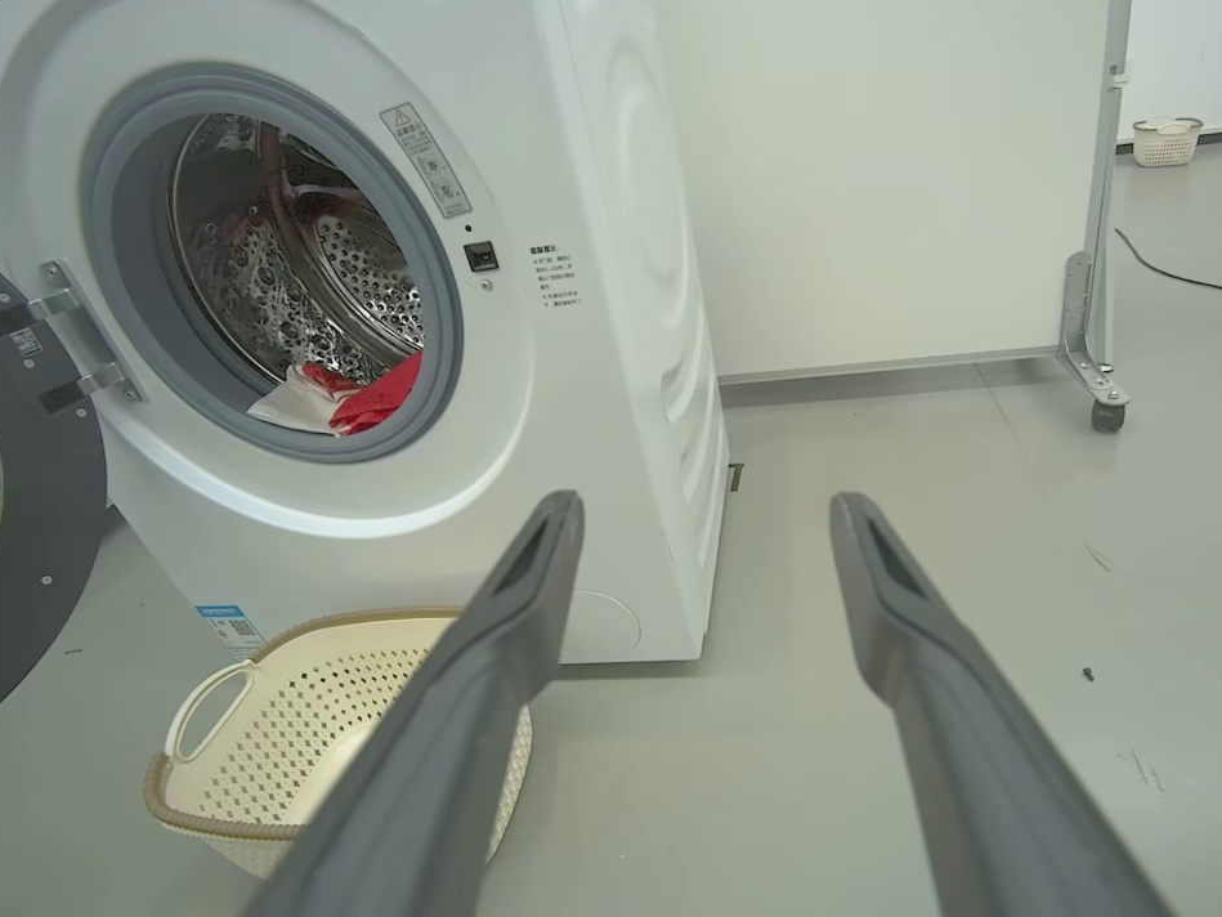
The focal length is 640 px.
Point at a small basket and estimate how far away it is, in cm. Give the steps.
Location: (1164, 135)
Edges: (1134, 140), (1197, 143)
Size in pixels = √((1197 - 1134)² + (143 - 140)²) = 63 px
Real size ≈ 22.3 cm
Distance from the camera = focal length × real size / size in pixels = 640 × 22.3 / 63 = 226.5 cm
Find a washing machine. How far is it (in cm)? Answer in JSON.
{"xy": [214, 187], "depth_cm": 63.8}
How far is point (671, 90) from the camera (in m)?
0.91
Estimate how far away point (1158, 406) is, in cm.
101.2
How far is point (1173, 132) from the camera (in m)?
2.19
